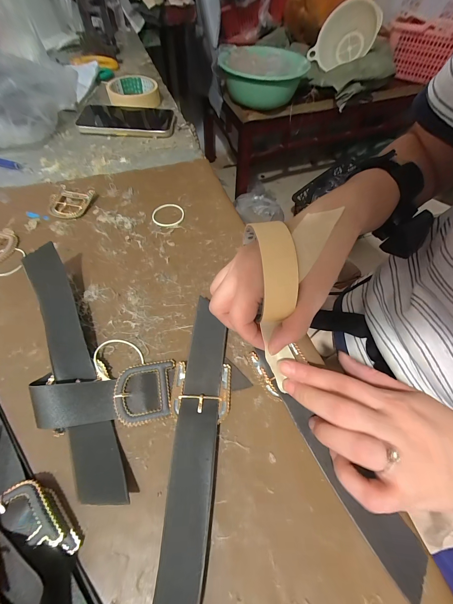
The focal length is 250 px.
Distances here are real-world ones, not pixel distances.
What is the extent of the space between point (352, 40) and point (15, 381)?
158.1 centimetres

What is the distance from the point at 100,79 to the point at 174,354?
650 mm

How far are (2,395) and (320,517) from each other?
0.863 ft

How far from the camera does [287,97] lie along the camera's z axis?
2.989ft

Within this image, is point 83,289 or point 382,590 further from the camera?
point 83,289

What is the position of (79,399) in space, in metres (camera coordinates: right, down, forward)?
(-0.114, 0.076, 0.194)

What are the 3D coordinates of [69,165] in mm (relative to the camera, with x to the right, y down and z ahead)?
(-234, -204, 373)

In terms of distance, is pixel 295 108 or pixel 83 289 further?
pixel 295 108

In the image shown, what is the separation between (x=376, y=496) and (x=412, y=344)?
6.45 inches

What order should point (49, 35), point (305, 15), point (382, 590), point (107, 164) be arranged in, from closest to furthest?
point (382, 590), point (107, 164), point (49, 35), point (305, 15)

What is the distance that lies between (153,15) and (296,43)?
71.8cm

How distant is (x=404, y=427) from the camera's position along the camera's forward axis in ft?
0.565

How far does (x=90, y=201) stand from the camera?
0.328 meters

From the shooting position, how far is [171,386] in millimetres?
211

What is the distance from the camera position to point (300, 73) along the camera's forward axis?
0.833 meters

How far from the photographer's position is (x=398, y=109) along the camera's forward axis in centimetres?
118.8

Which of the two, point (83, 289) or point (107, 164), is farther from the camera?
point (107, 164)

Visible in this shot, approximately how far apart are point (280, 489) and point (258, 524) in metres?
0.026

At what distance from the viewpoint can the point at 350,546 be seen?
0.543 feet

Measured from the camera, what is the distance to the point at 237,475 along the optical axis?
184mm

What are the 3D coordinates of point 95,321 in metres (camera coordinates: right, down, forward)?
(-0.128, 0.019, 0.245)

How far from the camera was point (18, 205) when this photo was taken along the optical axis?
1.071ft

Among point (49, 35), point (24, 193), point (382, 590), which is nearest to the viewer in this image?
point (382, 590)
